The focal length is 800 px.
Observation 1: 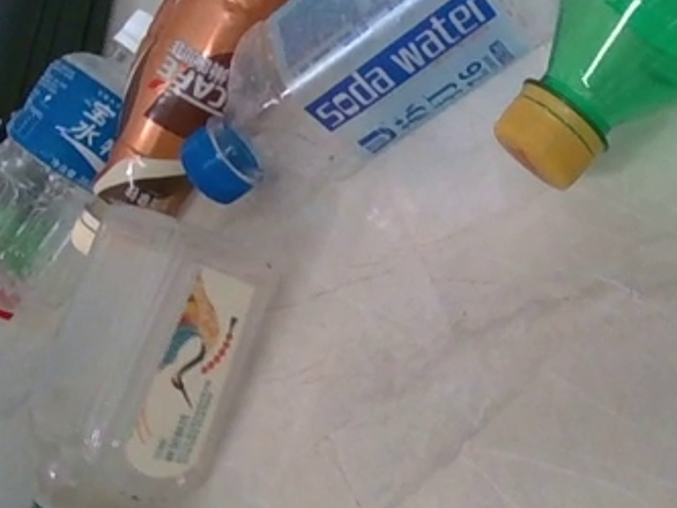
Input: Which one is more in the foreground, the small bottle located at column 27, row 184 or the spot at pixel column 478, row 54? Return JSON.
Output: {"value": "spot at pixel column 478, row 54"}
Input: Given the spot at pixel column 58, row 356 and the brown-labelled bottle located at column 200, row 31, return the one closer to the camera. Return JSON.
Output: {"value": "spot at pixel column 58, row 356"}
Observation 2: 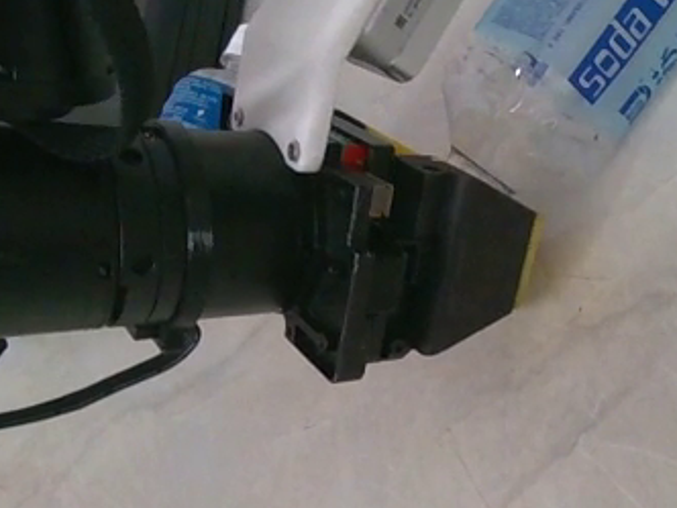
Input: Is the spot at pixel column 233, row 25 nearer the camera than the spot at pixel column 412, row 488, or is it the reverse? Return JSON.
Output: {"value": "spot at pixel column 412, row 488"}
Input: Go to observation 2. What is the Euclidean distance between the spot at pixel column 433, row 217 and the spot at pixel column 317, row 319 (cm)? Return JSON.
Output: {"value_cm": 4.6}
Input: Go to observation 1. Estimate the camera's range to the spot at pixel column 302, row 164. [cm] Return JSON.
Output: {"value_cm": 33.3}
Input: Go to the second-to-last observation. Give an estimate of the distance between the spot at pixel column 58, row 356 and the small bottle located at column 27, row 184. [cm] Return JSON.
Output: {"value_cm": 13.1}
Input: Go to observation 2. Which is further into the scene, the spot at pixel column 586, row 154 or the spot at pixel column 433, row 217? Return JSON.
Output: {"value": "spot at pixel column 586, row 154"}
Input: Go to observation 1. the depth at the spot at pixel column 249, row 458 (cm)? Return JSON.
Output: {"value_cm": 30.3}
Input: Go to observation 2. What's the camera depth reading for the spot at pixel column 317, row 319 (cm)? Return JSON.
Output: {"value_cm": 24.1}
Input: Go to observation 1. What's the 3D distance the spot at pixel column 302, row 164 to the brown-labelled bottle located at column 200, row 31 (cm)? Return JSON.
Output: {"value_cm": 7.7}
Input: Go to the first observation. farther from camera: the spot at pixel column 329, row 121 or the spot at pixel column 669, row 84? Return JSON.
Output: {"value": "spot at pixel column 329, row 121"}
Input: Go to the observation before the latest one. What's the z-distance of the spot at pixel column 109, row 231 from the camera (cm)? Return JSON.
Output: {"value_cm": 31.2}
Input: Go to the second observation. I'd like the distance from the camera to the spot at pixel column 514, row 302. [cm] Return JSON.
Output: {"value_cm": 26.6}
